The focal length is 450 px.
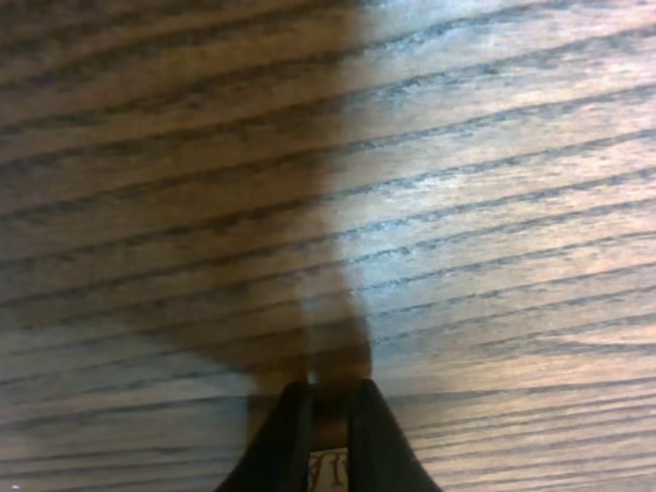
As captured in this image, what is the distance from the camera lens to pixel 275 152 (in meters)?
0.069

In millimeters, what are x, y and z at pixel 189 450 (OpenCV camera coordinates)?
(-31, 46, 99)

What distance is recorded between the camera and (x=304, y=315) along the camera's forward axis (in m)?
0.085

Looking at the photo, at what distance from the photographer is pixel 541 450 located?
0.118 metres

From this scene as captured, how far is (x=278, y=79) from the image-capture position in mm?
64

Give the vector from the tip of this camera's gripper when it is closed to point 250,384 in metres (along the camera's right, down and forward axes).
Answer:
(-0.014, -0.005, -0.003)

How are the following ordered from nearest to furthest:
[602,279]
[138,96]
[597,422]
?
1. [138,96]
2. [602,279]
3. [597,422]

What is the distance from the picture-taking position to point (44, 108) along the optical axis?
62mm

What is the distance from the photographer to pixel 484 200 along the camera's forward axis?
0.257 ft

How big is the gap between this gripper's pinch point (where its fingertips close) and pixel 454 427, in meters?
0.037

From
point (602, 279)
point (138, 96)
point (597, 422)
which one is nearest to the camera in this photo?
point (138, 96)

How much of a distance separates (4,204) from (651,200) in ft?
0.366

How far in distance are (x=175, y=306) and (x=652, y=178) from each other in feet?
0.295

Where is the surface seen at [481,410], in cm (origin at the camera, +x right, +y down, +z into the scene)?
(3.7, 3.9, 10.6)

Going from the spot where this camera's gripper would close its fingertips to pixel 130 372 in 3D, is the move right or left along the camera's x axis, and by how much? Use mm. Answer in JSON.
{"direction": "left", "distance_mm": 37}

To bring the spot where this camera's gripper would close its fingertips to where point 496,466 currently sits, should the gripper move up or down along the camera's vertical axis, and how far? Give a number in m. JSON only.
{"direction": "down", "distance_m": 0.025}

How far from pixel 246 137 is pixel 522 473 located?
0.382ft

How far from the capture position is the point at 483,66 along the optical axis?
67mm

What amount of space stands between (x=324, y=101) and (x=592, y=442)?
0.116m

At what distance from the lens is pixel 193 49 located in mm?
61

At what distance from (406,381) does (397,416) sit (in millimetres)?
11

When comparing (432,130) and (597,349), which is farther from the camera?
(597,349)

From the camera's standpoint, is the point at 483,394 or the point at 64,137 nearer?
the point at 64,137

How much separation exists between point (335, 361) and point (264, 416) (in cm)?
2.1

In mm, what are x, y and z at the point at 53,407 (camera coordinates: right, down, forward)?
(-56, 33, 88)

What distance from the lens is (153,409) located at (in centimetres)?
9.2

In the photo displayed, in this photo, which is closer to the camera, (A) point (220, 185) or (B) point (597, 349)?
(A) point (220, 185)
